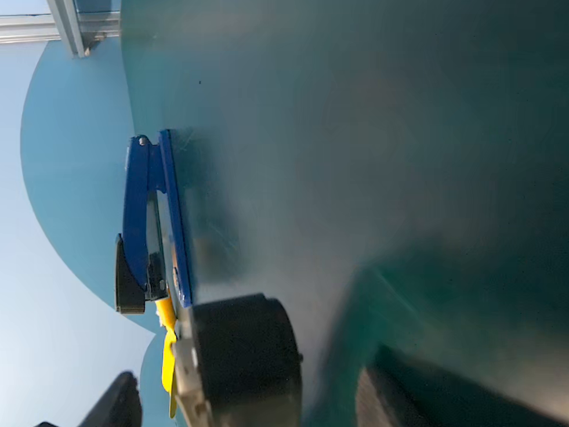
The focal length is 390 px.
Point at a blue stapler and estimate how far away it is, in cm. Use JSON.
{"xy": [151, 172], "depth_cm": 33.8}
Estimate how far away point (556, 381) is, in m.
0.052
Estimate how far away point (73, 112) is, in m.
0.718
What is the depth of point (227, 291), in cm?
22.0
